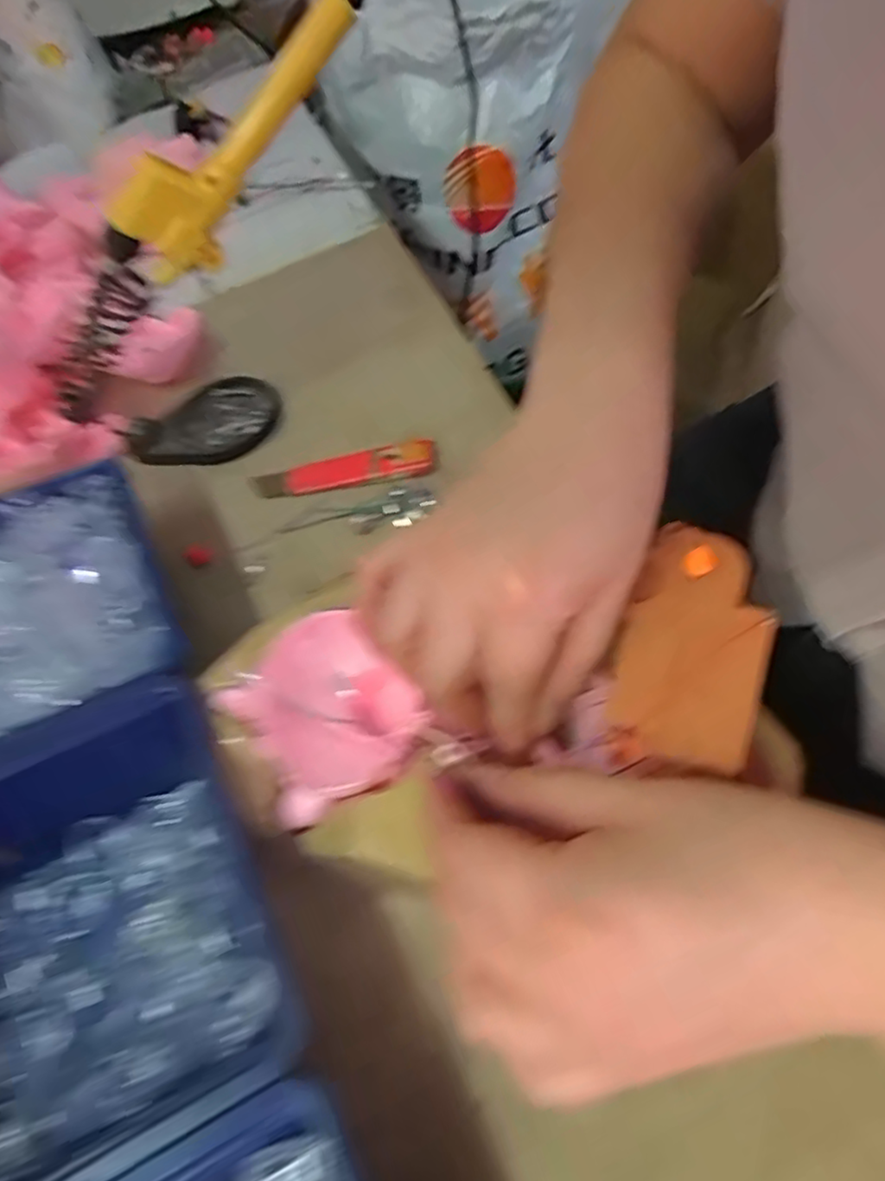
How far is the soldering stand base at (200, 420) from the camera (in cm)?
40.9
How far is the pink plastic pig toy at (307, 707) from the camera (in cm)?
25.9
